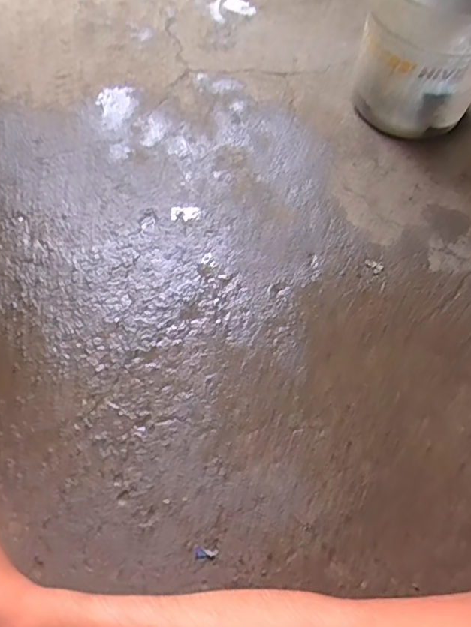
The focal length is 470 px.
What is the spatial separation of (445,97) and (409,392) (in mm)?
601

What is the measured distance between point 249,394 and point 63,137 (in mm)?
686

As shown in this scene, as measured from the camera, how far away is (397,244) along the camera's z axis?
2.991ft

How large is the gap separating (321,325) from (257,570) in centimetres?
39.5

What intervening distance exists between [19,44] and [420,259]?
1.061 meters

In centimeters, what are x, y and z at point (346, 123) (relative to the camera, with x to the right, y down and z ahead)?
(25.5, -43.7, 105.5)

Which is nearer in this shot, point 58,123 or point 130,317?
point 130,317

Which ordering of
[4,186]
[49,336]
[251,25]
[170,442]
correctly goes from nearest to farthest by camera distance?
[170,442], [49,336], [4,186], [251,25]

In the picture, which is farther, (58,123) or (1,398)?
(58,123)

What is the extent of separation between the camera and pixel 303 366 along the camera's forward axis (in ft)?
2.657

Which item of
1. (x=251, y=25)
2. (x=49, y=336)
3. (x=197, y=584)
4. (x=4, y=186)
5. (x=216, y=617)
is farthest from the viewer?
(x=251, y=25)

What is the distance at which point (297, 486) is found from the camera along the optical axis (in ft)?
2.394

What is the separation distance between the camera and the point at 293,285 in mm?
882

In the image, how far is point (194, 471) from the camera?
2.425 ft

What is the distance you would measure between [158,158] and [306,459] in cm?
67.2

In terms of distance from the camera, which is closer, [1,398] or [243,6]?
[1,398]

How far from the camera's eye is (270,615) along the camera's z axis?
33.6cm

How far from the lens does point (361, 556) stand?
676 mm

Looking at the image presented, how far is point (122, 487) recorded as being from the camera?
0.725m

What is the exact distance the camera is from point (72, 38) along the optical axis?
1.155m

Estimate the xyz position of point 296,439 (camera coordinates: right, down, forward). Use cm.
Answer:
(9.8, 20.2, 76.0)

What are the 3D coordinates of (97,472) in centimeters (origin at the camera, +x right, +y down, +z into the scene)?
(-20.7, 24.0, 73.6)

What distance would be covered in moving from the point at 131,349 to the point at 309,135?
622 millimetres
